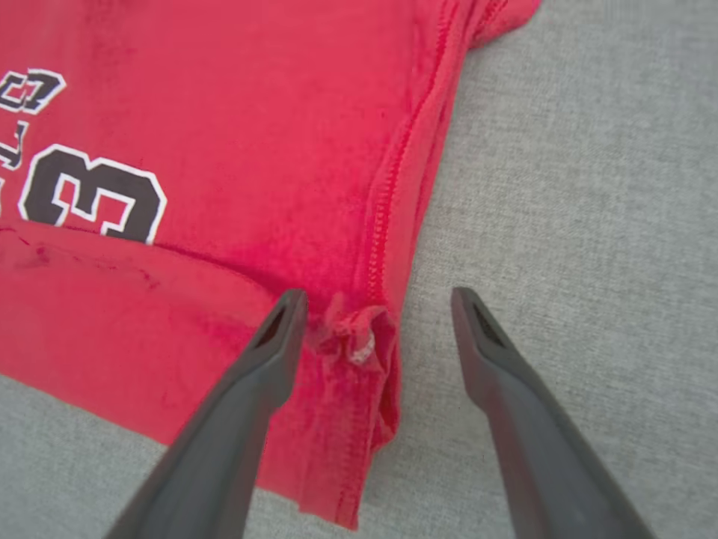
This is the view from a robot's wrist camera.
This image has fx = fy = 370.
**From where this photo was taken, how far away is the point at x=163, y=290?**
Approx. 0.156 m.

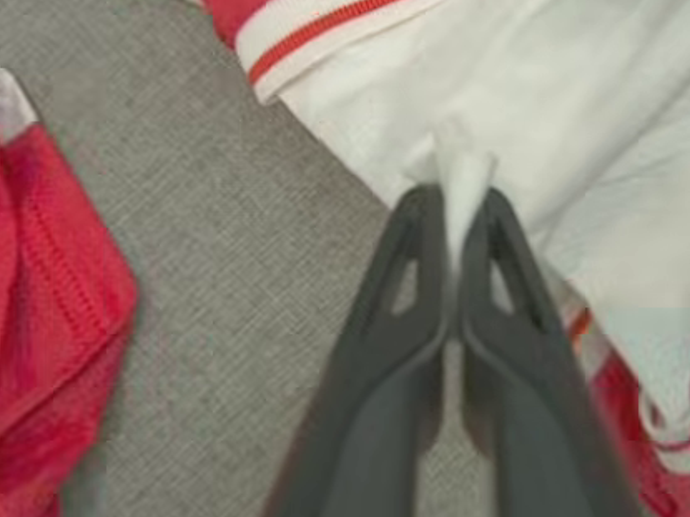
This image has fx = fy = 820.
**From where this photo was taken, how far away is the point at x=70, y=150?**
Approx. 0.210 m.

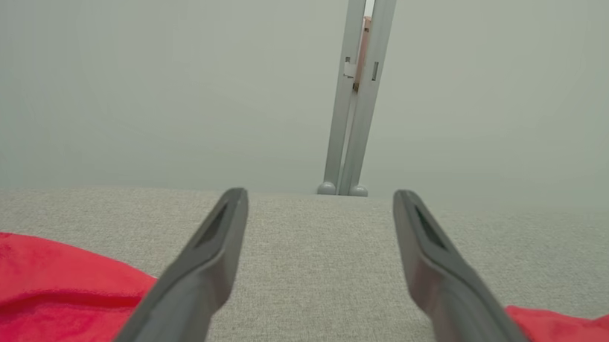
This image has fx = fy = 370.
**From where this photo was taken, how far away is the point at x=287, y=13?**
Approx. 0.651 m.

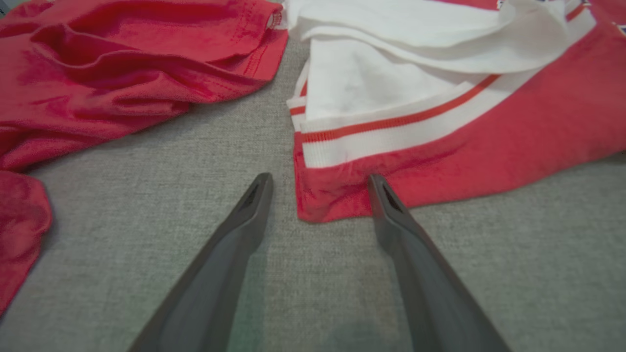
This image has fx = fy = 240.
**From where this photo was taken, how far away is the point at x=470, y=72?**
Approx. 0.101 m.

